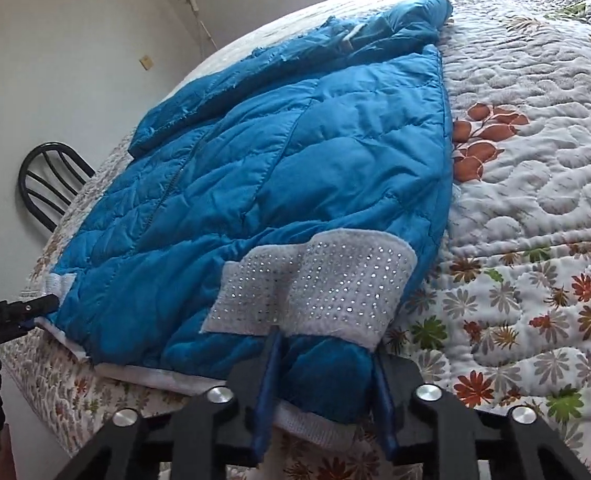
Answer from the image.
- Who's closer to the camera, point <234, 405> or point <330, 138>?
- Point <234, 405>
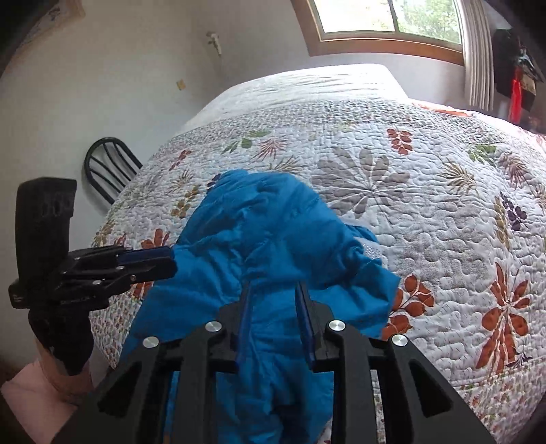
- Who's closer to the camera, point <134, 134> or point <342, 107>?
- Point <342, 107>
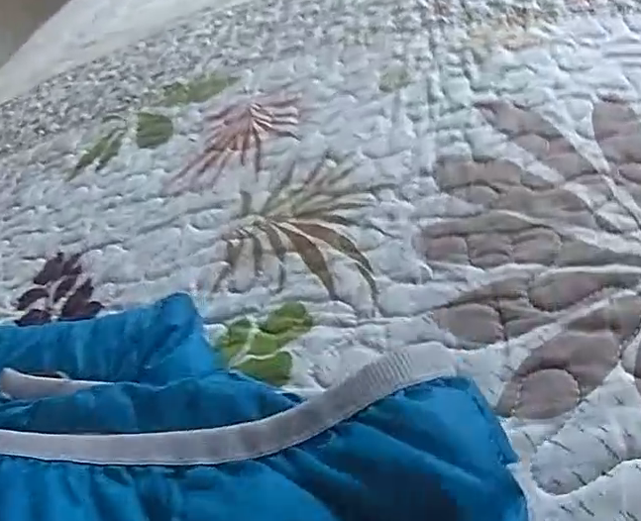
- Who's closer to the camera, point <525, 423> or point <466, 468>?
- Point <466, 468>
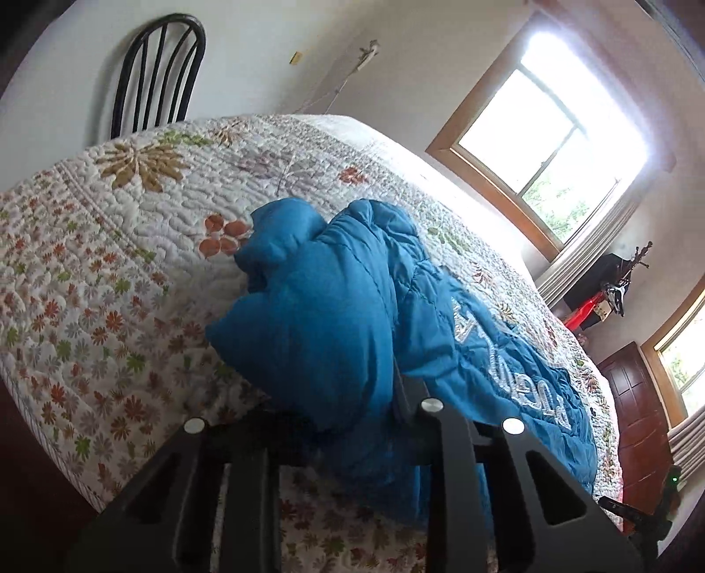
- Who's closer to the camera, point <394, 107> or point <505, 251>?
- Point <505, 251>
